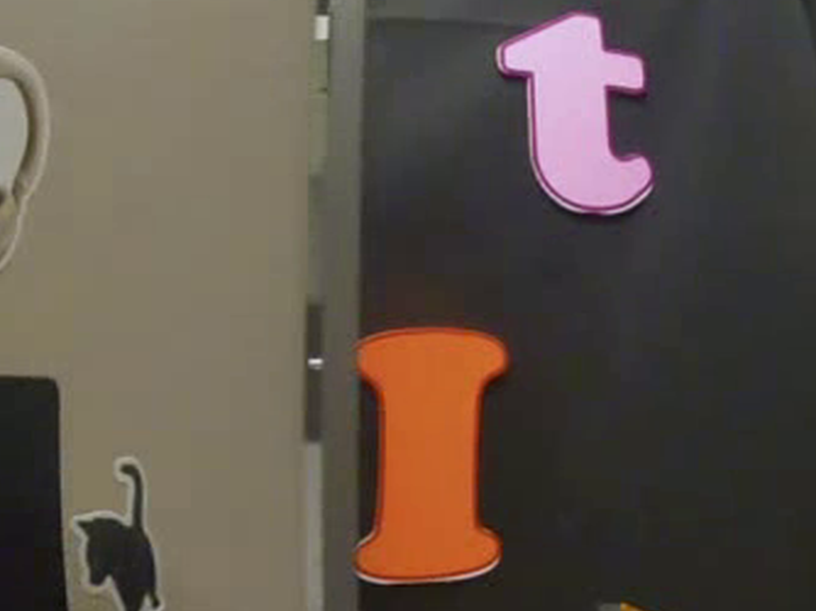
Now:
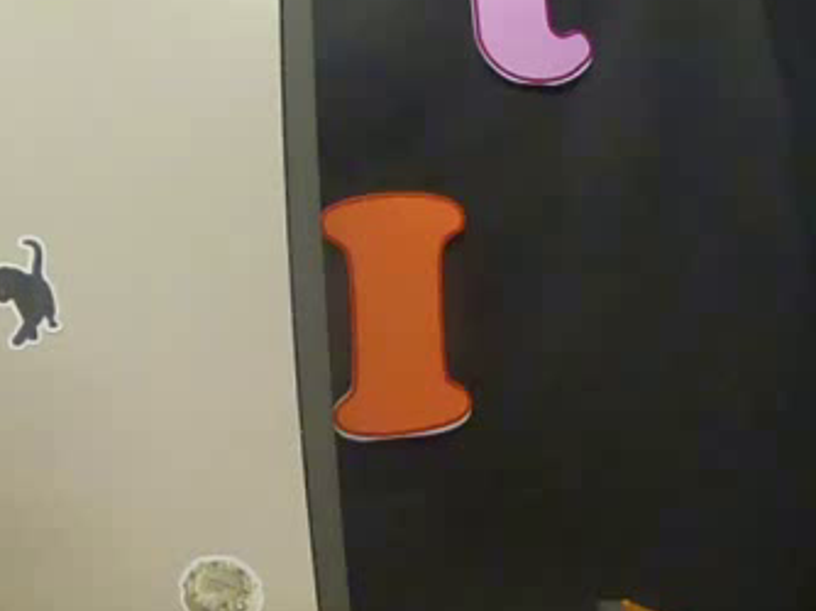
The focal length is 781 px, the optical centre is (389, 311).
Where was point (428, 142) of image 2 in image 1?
[475, 274]
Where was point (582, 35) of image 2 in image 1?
[643, 158]
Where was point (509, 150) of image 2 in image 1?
[559, 284]
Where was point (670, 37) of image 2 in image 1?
[735, 163]
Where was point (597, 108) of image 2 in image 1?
[655, 240]
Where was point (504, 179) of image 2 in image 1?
[552, 316]
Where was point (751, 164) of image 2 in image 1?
[813, 301]
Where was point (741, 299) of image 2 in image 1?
[794, 448]
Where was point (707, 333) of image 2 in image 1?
[756, 485]
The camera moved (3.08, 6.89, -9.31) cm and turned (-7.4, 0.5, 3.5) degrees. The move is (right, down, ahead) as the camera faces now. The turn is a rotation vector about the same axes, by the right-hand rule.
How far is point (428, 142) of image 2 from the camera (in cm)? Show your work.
In image 1: (475, 274)
Lens distortion: too large to triangulate
Estimated depth ≈ 97.3 cm
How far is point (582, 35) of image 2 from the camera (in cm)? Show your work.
In image 1: (643, 158)
Lens distortion: too large to triangulate
Estimated depth ≈ 98.1 cm
